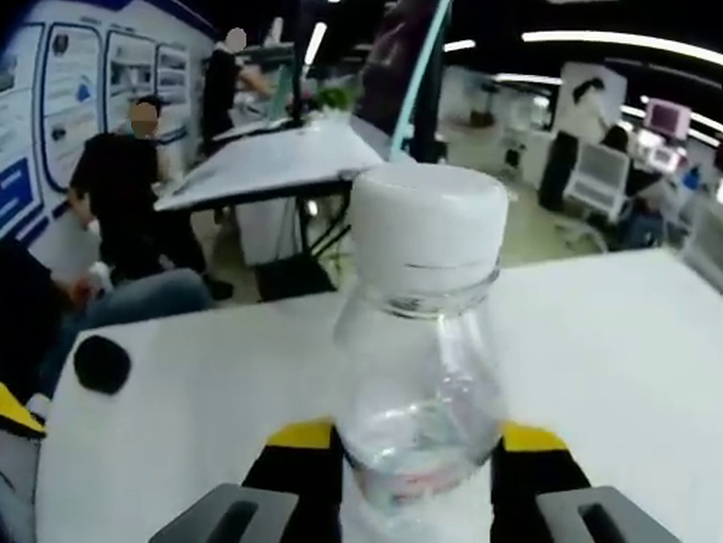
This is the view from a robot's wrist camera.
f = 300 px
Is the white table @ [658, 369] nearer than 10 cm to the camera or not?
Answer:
no
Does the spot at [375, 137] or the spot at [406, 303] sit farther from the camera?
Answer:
spot at [375, 137]
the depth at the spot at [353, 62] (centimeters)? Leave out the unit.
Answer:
413.4
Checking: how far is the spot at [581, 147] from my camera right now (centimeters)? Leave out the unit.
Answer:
178.2
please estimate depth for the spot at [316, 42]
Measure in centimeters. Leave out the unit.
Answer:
390.5
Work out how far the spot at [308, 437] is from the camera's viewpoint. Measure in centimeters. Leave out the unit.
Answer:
8.7
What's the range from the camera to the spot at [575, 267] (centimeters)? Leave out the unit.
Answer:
40.6
